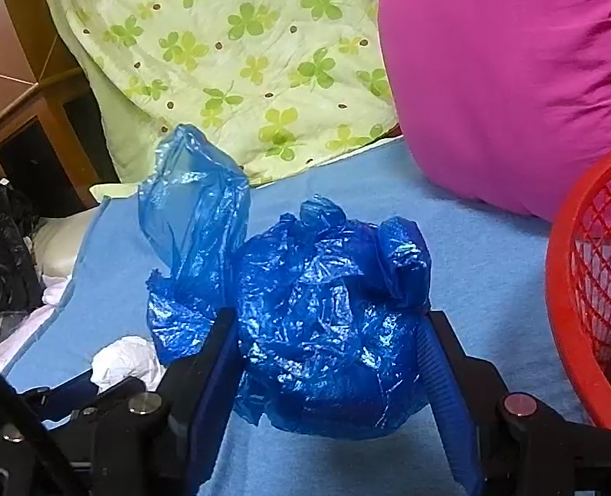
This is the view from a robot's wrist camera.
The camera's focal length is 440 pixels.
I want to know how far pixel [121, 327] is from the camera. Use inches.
23.0 in
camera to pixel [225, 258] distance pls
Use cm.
12.9 cm
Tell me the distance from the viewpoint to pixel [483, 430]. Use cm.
7.0 cm
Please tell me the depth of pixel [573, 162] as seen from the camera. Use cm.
28.6 cm
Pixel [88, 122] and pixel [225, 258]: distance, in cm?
126.7 cm
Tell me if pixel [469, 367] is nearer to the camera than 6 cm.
no
